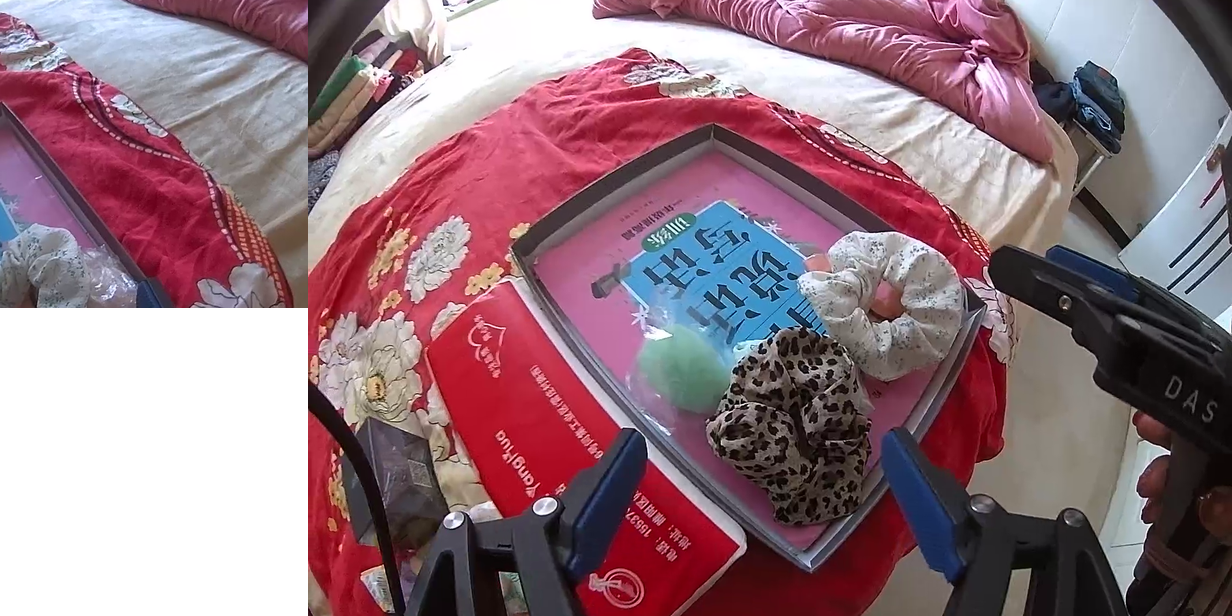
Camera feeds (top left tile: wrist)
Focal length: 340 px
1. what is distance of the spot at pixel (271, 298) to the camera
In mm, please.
235mm.
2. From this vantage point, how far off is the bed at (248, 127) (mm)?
377mm.
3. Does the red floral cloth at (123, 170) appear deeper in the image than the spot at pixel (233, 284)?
Yes.
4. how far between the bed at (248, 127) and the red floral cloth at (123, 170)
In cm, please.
16.0cm.
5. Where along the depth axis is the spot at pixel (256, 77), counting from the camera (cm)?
45.7cm.
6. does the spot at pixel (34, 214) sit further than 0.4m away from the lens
No.
